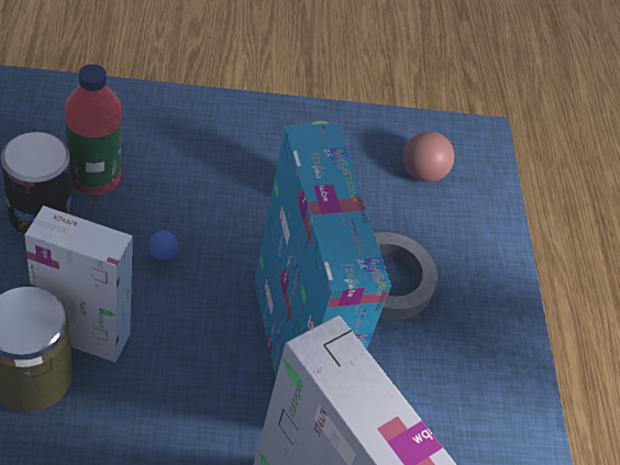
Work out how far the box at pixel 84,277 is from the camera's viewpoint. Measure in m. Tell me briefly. The camera is 0.960 m from the box at pixel 84,277.
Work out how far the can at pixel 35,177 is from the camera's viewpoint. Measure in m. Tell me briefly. The camera is 1.069 m from the can at pixel 35,177.
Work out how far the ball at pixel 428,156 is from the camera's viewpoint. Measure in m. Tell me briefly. The camera is 1.252 m from the ball at pixel 428,156.
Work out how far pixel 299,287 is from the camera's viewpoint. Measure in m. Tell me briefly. The camera is 0.949 m from pixel 299,287.
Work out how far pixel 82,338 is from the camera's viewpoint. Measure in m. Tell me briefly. The camera is 1.051 m from pixel 82,338.
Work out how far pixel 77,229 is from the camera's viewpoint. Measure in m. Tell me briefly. The camera is 0.946 m from pixel 77,229.
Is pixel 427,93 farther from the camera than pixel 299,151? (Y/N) Y
